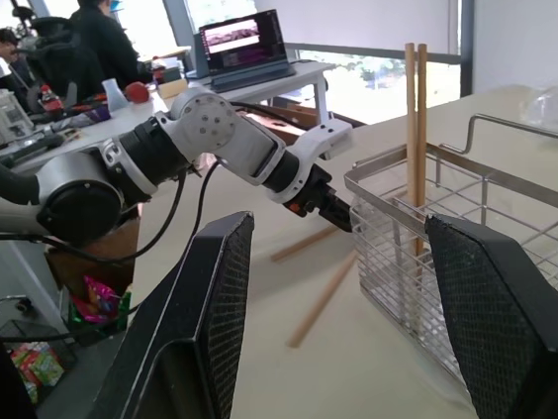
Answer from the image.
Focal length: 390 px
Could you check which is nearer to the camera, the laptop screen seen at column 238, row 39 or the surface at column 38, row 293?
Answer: Going with the surface at column 38, row 293.
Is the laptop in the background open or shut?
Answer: The laptop is open, with its screen lit.
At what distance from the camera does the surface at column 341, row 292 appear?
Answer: Close to 39 centimetres.
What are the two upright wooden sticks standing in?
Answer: The metal wire basket
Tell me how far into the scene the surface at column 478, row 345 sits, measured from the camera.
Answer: That's 7 centimetres.
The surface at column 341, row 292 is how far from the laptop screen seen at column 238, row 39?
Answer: About 128 centimetres, straight-line.
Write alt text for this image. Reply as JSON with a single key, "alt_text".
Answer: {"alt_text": "View between two black gripper fingers of a white and black robot arm reaching toward a metal wire basket on a table, with wooden sticks in and around the basket."}
